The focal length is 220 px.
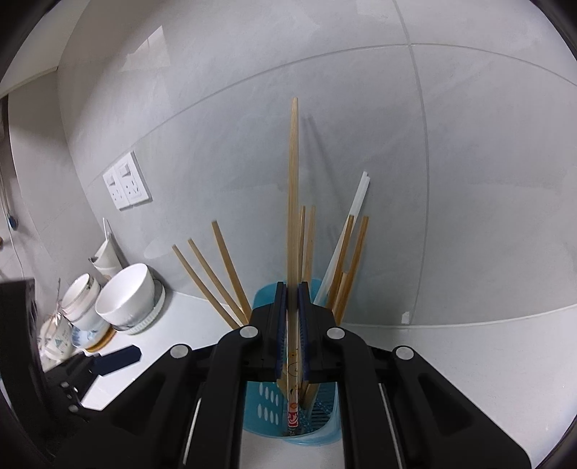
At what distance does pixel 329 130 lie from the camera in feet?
0.563

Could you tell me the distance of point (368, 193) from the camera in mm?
192

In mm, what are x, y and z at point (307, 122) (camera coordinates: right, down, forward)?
(11, -97, 174)

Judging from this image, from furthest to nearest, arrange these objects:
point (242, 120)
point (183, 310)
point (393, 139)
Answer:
point (183, 310), point (242, 120), point (393, 139)

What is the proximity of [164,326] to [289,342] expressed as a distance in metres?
0.404

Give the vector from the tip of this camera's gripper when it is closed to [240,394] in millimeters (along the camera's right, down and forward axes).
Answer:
(-17, 11, -77)

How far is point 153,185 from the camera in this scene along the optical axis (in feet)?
0.944

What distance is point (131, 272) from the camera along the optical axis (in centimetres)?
45.6

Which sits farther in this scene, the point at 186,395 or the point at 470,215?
the point at 470,215

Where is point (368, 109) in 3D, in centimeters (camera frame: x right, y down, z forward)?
(5.9, -10.1, 15.0)

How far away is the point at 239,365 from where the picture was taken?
0.061 m

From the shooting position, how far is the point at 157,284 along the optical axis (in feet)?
1.529

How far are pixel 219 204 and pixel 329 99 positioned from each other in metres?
0.177

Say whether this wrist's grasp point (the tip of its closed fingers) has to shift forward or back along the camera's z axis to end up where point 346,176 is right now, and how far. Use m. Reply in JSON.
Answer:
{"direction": "forward", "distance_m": 0.061}

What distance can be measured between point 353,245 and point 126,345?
512mm

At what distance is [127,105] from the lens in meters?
0.217

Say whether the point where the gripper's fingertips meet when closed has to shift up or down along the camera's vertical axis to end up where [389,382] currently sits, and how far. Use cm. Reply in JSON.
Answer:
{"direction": "down", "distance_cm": 1.7}

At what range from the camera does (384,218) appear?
20.0cm

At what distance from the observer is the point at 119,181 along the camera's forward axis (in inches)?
12.28

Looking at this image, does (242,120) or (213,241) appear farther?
(213,241)

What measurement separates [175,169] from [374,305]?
32.0cm

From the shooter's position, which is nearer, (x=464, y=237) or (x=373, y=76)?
(x=373, y=76)

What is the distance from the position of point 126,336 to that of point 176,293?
6.99 inches

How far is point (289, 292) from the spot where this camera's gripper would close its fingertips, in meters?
0.009

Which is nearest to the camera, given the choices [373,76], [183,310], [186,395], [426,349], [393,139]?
[186,395]

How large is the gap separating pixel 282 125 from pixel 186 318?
405mm

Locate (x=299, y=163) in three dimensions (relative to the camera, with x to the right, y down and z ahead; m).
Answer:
(0.004, -0.066, 0.199)
